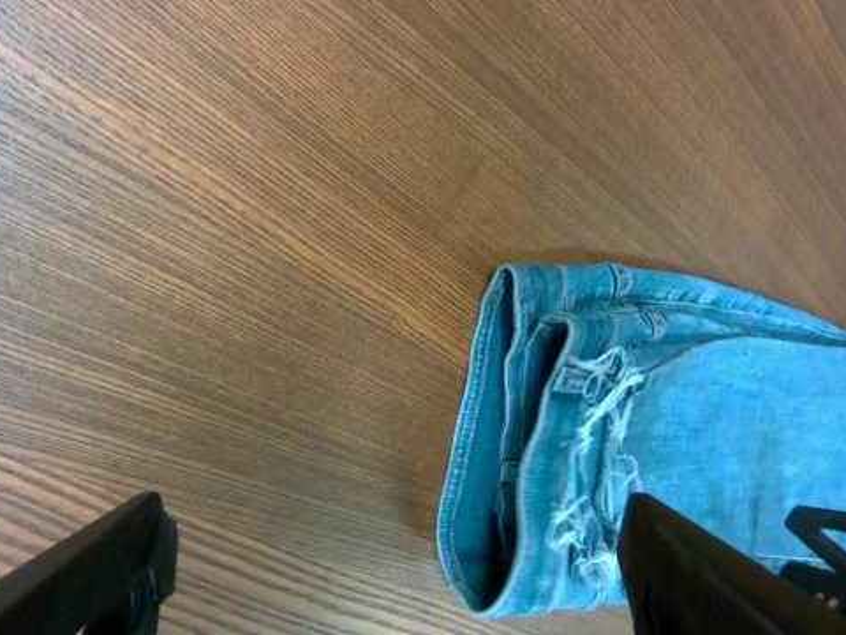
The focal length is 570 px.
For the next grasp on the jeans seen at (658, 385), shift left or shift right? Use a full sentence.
The jeans seen at (658, 385) is positioned to the gripper's right.

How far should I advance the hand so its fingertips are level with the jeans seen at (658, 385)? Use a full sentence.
The along-axis distance from the fingertips to the jeans seen at (658, 385) works out to 9.0 in.

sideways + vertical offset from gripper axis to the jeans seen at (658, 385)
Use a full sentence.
The sideways and vertical offset from the gripper's axis to the jeans seen at (658, 385) is 6.3 in to the right and 4.7 in down.

